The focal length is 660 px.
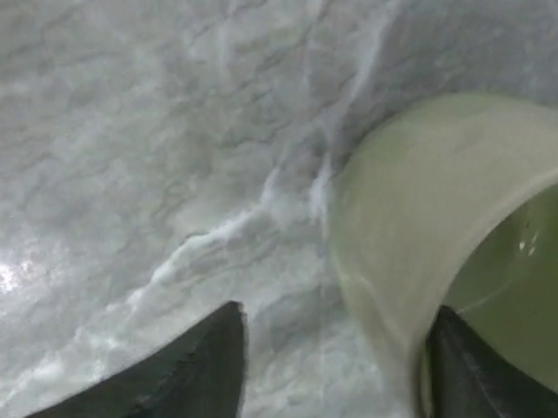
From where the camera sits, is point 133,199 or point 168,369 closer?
point 168,369

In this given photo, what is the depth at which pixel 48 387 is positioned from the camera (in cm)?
21.1

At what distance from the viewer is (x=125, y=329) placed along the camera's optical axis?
0.685ft

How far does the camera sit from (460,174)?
5.33 inches

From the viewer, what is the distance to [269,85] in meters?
0.19

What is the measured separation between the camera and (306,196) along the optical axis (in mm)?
204

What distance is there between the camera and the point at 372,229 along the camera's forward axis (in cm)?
15.4

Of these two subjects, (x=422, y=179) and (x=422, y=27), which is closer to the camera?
(x=422, y=179)

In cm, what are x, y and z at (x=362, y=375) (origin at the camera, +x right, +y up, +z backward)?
(3.0, -6.0, -22.9)

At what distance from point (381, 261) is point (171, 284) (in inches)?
3.32

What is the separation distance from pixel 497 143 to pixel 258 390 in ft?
0.42

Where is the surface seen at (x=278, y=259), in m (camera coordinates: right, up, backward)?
(0.000, -0.016, -0.210)

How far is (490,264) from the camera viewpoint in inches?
8.45

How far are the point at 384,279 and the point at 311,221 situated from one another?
70 millimetres

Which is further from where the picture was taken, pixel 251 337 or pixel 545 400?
pixel 251 337

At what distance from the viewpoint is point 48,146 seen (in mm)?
188

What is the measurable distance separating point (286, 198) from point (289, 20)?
0.172ft

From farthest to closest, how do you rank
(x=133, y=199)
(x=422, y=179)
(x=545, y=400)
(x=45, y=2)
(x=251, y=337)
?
1. (x=251, y=337)
2. (x=133, y=199)
3. (x=45, y=2)
4. (x=422, y=179)
5. (x=545, y=400)

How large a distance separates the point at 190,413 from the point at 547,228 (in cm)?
14.8

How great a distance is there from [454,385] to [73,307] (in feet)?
0.44

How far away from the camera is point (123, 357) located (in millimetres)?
212

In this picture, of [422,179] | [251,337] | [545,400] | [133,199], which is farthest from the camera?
[251,337]

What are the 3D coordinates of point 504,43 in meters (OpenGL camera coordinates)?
(0.070, 0.052, -0.199)
